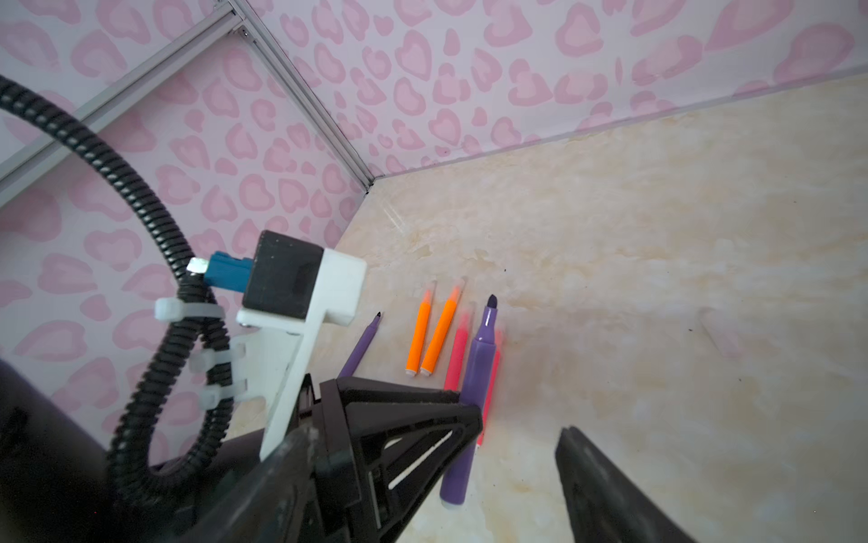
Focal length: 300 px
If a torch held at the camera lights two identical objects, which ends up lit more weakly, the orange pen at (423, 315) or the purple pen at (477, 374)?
the orange pen
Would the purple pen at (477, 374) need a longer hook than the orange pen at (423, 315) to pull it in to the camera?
no
